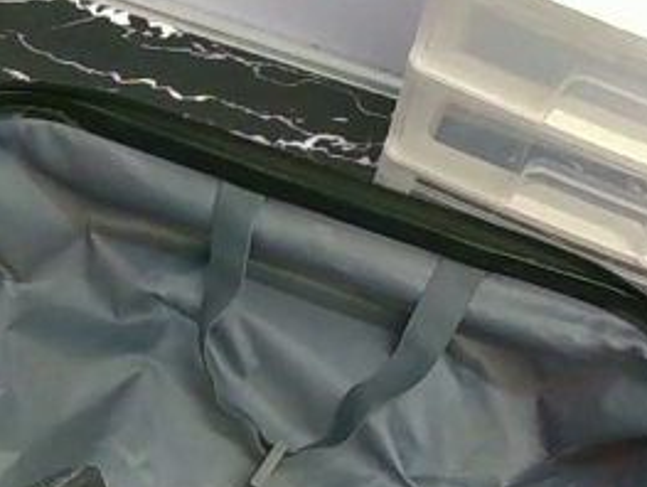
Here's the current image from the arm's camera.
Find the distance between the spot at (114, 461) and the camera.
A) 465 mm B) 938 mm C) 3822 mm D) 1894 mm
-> A)
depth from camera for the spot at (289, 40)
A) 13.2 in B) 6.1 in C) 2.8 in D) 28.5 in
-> D)
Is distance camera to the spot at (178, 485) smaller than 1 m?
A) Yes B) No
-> A)
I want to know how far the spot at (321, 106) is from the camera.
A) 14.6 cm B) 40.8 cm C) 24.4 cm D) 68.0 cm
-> D)
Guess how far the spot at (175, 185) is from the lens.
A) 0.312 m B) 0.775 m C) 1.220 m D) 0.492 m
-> D)
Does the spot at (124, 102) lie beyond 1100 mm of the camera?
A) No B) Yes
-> A)
